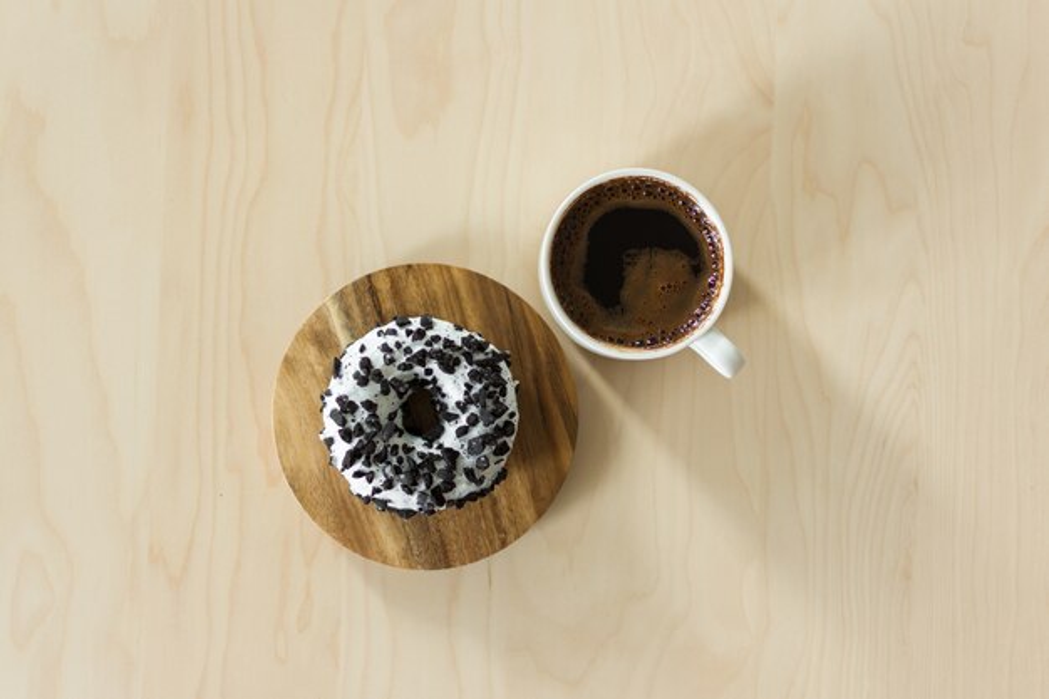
> How much is the width of the coffee cup at 639,269? I need it in centimetres. Digits only.
8.2
> Could a parallel gripper set to 5.4cm close around the donut at 408,445?
No.
> will need to grip the round wood board at 521,463, how wide is it
I need it in centimetres. Digits only.
12.6
